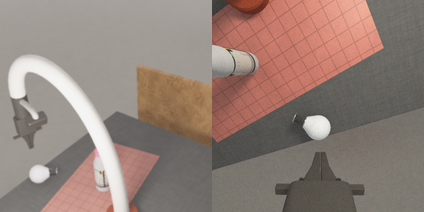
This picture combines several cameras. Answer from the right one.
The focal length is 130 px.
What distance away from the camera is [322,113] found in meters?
0.319

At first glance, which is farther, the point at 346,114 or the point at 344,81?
the point at 346,114

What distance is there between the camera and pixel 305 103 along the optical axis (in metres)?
0.313

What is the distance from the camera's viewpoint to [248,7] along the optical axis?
24.6cm

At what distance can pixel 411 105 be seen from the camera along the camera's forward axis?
0.994 feet

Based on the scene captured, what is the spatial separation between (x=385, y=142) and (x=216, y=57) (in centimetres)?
137.5

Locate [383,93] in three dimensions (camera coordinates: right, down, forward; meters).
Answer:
(0.153, -0.029, 0.298)

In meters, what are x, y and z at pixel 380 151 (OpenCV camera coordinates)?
(0.627, 0.459, 1.260)

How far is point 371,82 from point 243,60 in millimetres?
261

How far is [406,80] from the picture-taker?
0.945ft

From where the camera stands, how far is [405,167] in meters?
1.302

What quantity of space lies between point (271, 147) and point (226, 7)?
319 millimetres

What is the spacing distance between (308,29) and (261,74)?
0.140m

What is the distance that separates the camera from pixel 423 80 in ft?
0.939

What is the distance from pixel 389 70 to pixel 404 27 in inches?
3.35

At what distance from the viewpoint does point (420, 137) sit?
119.8 cm

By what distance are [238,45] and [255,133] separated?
0.207m

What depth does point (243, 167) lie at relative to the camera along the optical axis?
54.36 inches

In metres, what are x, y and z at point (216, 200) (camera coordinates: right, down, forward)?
(-1.170, 1.105, 1.534)
